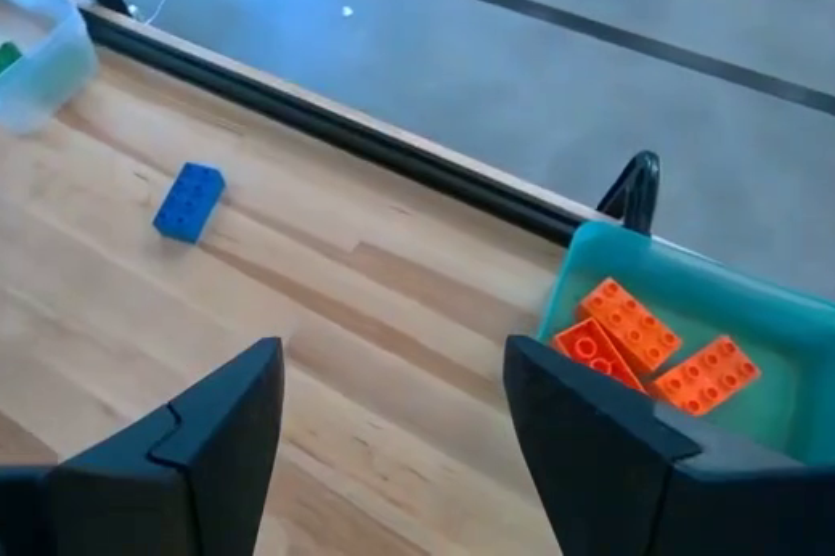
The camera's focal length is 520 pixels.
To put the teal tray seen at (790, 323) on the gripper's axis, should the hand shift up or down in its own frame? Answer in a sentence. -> For pointing at the teal tray seen at (790, 323), the required vertical shift in the tool frame is down.
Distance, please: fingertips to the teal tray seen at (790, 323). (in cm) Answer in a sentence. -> The teal tray seen at (790, 323) sits 36.3 cm from the gripper's fingertips.
